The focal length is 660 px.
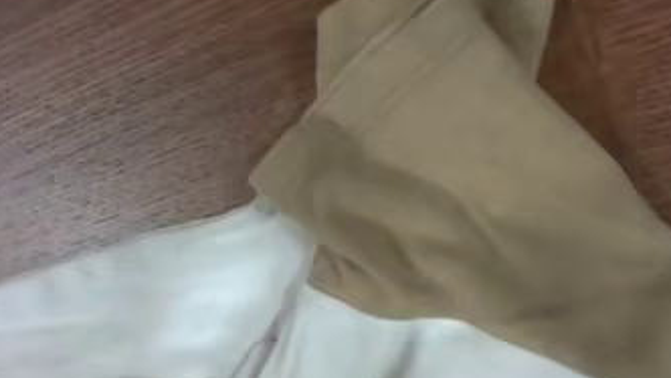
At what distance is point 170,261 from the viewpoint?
0.218 metres

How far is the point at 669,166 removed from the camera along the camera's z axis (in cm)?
17.5

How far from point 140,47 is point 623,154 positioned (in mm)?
151

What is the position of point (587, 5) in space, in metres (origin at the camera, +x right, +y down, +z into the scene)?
(0.068, -0.050, 0.179)

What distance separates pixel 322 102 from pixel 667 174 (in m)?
0.100

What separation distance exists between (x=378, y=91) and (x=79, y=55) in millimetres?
101

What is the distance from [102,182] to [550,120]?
0.475 ft

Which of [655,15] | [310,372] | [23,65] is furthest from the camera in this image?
[23,65]

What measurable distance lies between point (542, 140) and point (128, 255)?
0.452 ft

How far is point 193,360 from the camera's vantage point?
217mm

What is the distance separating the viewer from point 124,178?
0.726 ft

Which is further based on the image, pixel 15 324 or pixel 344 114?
pixel 15 324

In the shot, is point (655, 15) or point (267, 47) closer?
point (655, 15)

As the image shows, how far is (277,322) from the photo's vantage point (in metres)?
0.207

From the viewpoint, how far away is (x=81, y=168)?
226 millimetres

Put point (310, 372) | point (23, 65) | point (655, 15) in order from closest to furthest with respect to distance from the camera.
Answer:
point (655, 15)
point (310, 372)
point (23, 65)

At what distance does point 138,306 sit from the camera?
22.2 cm

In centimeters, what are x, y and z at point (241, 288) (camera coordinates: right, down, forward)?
(-3.0, 3.2, 21.1)

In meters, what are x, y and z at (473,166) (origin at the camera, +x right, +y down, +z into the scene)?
(0.040, -0.006, 0.188)

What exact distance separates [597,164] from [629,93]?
0.068 feet

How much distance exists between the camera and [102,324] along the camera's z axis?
0.226m

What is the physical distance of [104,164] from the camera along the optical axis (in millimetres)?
223

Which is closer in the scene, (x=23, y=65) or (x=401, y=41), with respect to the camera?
(x=401, y=41)
